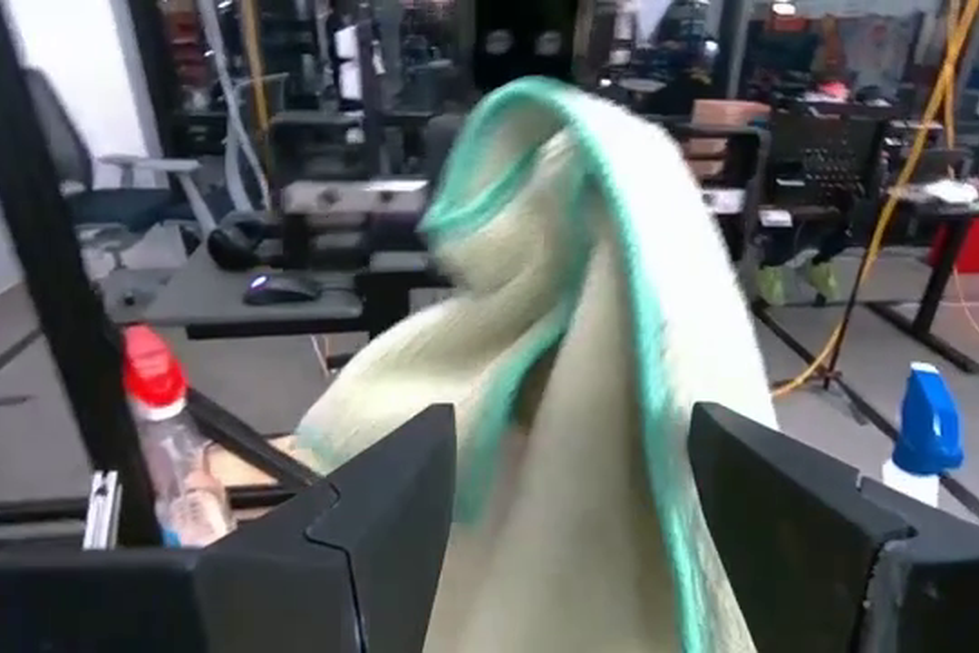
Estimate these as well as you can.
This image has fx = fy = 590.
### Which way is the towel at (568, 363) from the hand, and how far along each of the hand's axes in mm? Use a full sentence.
The move that takes the tool tip to the towel at (568, 363), in its own frame, is 2 millimetres to the left, 3 millimetres up and 21 millimetres forward.

